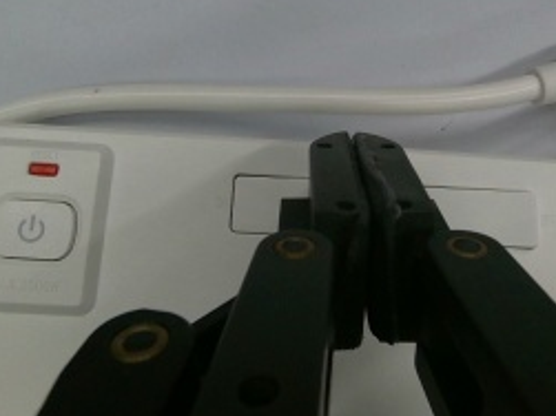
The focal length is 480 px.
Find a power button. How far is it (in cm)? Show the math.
Position in the image: (34, 226)
Endpoints: (31, 259), (35, 202)
Span in pixels = √((35 - 31)² + (259 - 202)²) = 57 px
Actual span ≈ 1.3 cm
Depth = focal length × actual span / span in pixels = 480 × 1.3 / 57 = 10.9 cm
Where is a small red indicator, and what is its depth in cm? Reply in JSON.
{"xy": [40, 169], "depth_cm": 11.1}
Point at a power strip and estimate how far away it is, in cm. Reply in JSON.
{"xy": [118, 220], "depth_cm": 11.2}
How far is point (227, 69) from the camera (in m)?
0.149
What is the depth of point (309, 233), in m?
0.076
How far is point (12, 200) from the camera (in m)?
0.109
